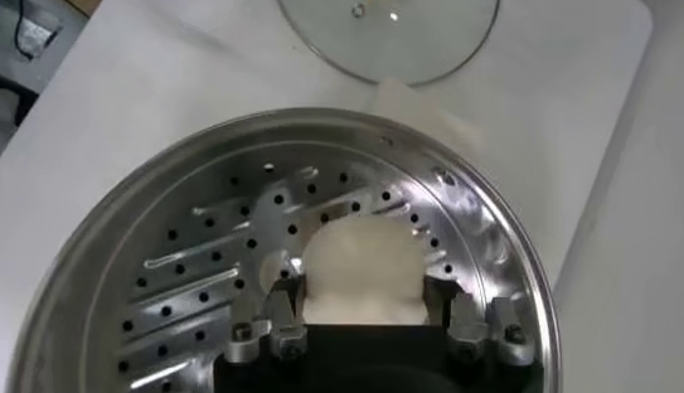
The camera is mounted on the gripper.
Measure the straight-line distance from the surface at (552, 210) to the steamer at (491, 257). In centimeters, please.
It comes to 29.2 cm.
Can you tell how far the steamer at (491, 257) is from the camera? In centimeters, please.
Looks like 28.4 cm.
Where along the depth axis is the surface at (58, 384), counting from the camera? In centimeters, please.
Looks like 22.3 cm.
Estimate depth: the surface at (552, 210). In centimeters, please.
It's 52.4 cm away.
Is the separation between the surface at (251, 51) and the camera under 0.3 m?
Nope
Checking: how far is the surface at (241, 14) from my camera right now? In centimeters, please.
Roughly 44.0 cm from the viewpoint.
